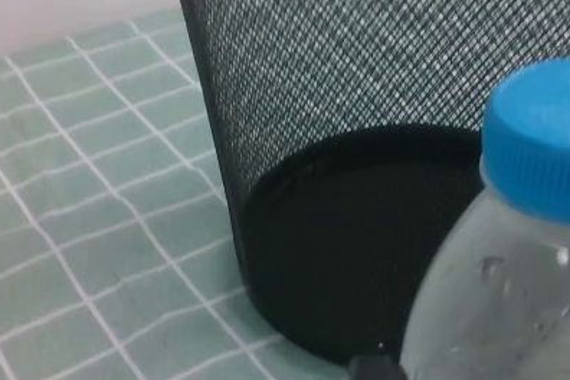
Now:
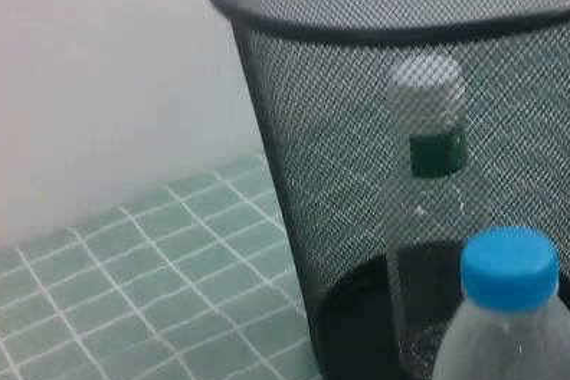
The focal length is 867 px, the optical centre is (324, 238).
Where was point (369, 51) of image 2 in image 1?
out of view
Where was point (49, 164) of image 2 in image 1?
out of view
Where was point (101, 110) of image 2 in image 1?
out of view
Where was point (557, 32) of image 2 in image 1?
out of view
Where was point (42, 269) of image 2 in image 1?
out of view
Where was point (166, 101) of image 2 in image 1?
out of view
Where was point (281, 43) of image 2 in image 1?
out of view
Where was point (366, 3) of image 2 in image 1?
out of view
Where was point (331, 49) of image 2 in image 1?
out of view
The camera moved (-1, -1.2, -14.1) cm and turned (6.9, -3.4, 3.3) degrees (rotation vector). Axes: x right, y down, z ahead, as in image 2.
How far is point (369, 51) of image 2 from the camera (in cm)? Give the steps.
In image 1: out of view, so can't triangulate
Depth ≈ 38.4 cm
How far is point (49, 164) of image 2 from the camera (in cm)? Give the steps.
In image 1: out of view, so can't triangulate
Depth ≈ 74.6 cm
